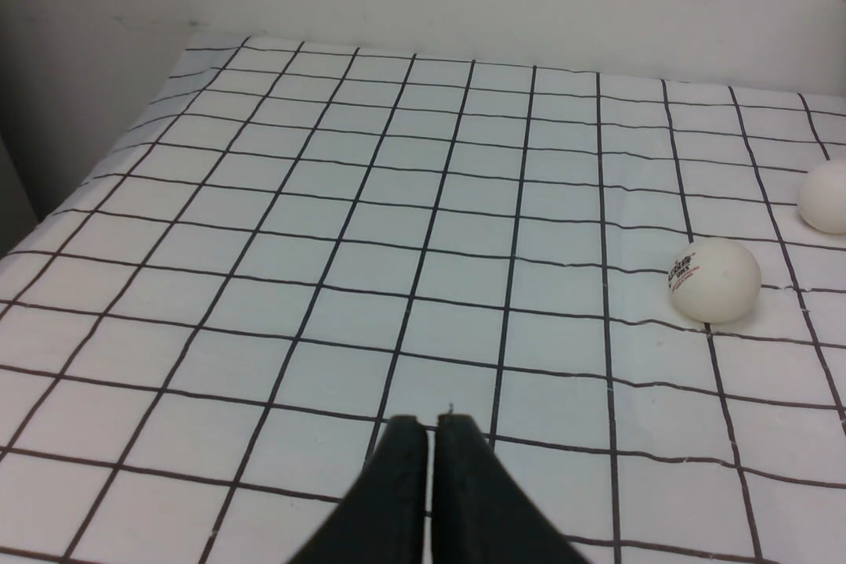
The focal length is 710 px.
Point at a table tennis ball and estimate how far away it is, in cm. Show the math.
Pixel: (715, 276)
Opposite edges: (714, 238), (714, 322)
Span in pixels = 322 - 238 = 84 px
Real span ≈ 3.9 cm
Distance = focal length × real span / span in pixels = 710 × 3.9 / 84 = 33.0 cm
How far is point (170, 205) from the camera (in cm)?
40.6
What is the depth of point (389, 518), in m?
0.08
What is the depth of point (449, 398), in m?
0.30
